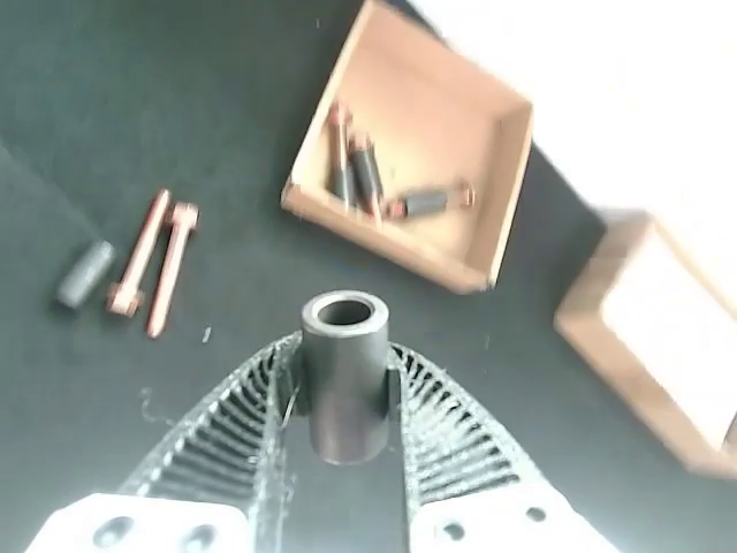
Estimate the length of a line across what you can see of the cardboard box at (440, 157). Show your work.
Real span: about 15.7 cm
Edges: (320, 99), (517, 194)
Span in pixels = sqrt((517 - 320)^2 + (194 - 99)^2) = 219 px
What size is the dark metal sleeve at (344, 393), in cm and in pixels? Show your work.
Real span: about 4.2 cm
Edges: (344, 290), (344, 463)
Span in pixels = 463 - 290 = 173 px
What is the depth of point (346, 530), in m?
0.334
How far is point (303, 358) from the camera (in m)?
0.120
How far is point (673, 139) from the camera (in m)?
0.365
